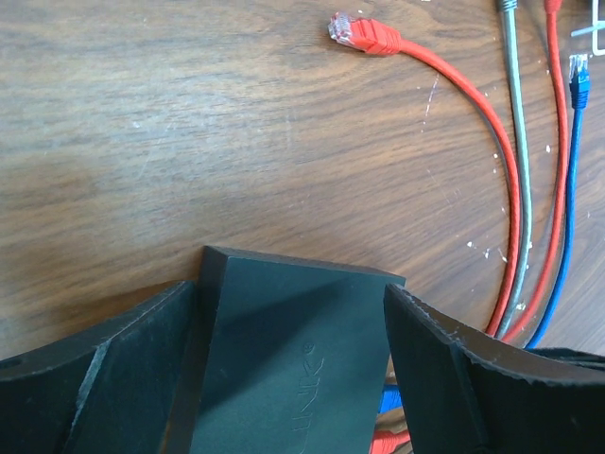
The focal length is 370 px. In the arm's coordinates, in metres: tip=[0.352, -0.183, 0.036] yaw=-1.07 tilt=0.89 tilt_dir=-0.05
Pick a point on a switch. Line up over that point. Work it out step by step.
Switch: at (284, 359)
Spot straight below the gripper: (288, 290)
Offset right in the image ≈ -0.003 m
Offset up in the image ≈ -0.027 m
Image right, in the arm's axes = (cos(yaw), sin(yaw)) = (cos(-1.07), sin(-1.07)) = (0.480, -0.877)
Image up, in the arm's axes = (-sin(yaw), cos(yaw)) = (0.877, 0.480)
Move = offset right * image right + offset up * image up = -0.003 * (0.480, -0.877) + (-0.027) * (0.877, 0.480) = (-0.025, -0.010) m
Goal = tip + move = (0.352, -0.183) + (-0.025, -0.010) = (0.327, -0.193) m
Length of the move = sqrt((-0.025)^2 + (-0.010)^2) = 0.027 m
Lined up already (within 0.02 m)? 0.027 >= 0.02, so no
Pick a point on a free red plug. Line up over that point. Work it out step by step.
Free red plug: at (364, 33)
Spot straight below the gripper: (288, 290)
Offset right in the image ≈ 0.051 m
Offset up in the image ≈ 0.116 m
Image right, in the arm's axes = (cos(yaw), sin(yaw)) = (cos(-1.07), sin(-1.07)) = (0.480, -0.877)
Image up, in the arm's axes = (-sin(yaw), cos(yaw)) = (0.877, 0.480)
Move = offset right * image right + offset up * image up = 0.051 * (0.480, -0.877) + 0.116 * (0.877, 0.480) = (0.126, 0.011) m
Goal = tip + move = (0.352, -0.183) + (0.126, 0.011) = (0.478, -0.172) m
Length of the move = sqrt(0.126^2 + 0.011^2) = 0.126 m
Lined up already (within 0.02 m)? 0.126 >= 0.02, so no
